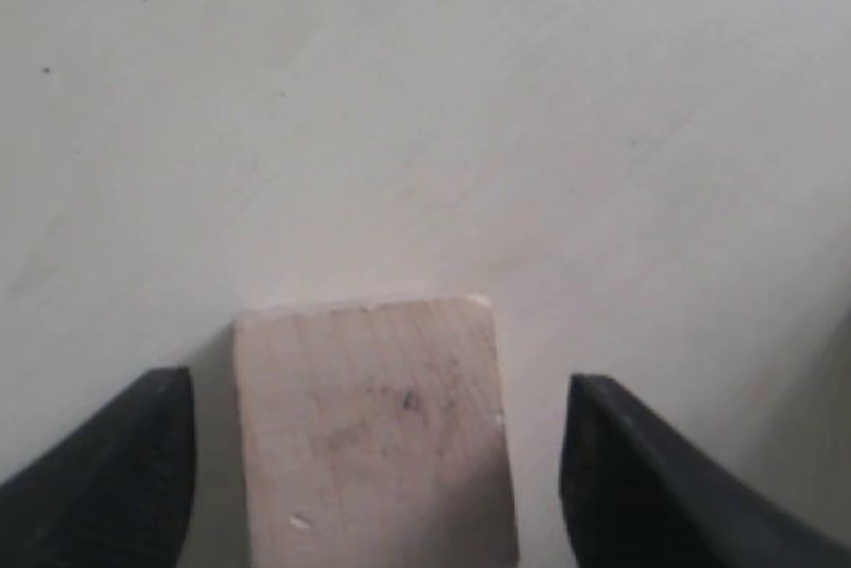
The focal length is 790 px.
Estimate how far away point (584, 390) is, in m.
0.110
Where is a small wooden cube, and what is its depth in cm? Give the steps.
Position in the image: (377, 460)
Opposite edges: (245, 461), (503, 433)
Apparent size = √((503 - 245)² + (461 - 433)²) = 260 px
Real size ≈ 3.7 cm
Depth = focal length × real size / apparent size = 790 × 3.7 / 260 = 11.2 cm
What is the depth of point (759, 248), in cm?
16.6
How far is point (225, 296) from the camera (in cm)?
15.2
